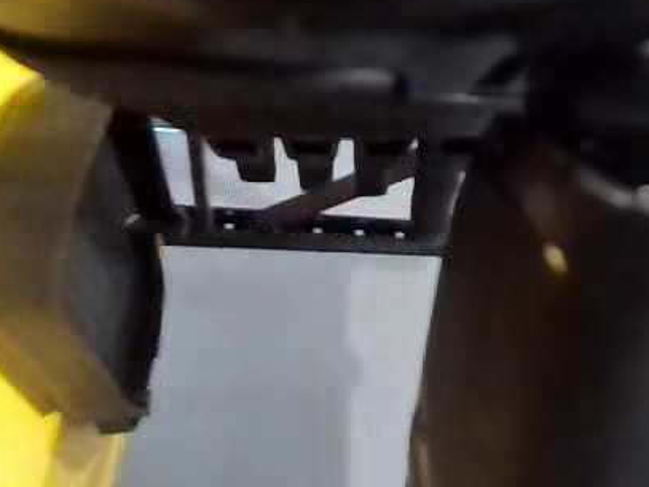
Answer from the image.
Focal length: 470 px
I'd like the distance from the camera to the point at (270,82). around 57 millimetres
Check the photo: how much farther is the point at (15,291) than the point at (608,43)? around 141 millimetres
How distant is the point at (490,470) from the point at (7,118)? around 223 millimetres
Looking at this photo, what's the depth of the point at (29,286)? around 190 millimetres
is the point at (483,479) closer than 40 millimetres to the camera no
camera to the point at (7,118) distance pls around 202 millimetres
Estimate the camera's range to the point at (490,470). around 60 millimetres
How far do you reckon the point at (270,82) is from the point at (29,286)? around 174 millimetres
